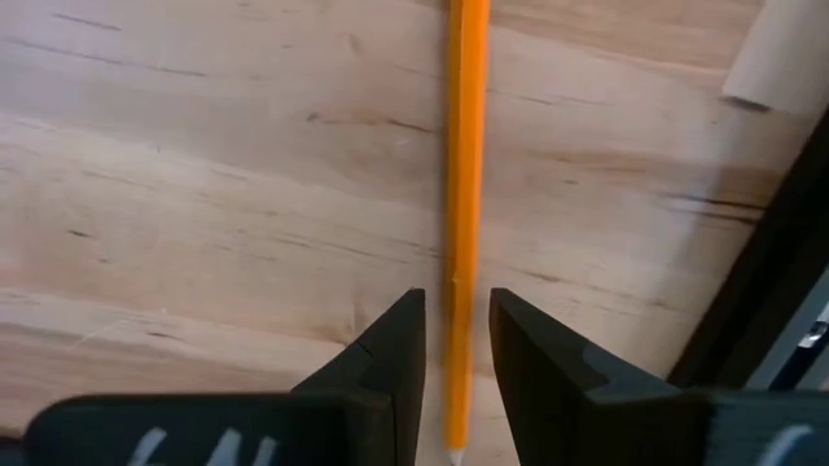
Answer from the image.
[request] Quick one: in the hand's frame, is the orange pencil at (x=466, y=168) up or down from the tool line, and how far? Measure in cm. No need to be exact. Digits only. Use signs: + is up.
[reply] 3
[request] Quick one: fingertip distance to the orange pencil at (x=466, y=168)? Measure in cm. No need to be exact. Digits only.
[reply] 3
